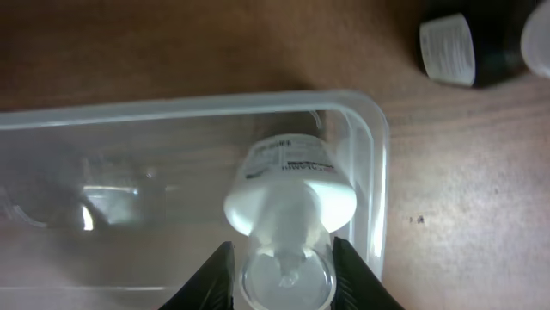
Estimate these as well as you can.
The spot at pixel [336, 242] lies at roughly 9 cm from the camera.
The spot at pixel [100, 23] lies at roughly 20 cm from the camera.
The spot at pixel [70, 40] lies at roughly 20 cm from the camera.
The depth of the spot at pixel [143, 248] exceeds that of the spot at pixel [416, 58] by 7 cm.
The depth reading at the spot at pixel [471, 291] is 26 cm.
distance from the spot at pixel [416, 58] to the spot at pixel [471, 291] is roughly 22 cm
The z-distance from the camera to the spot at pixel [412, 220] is 24 cm.
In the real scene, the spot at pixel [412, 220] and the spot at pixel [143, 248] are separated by 25 cm, point to point.
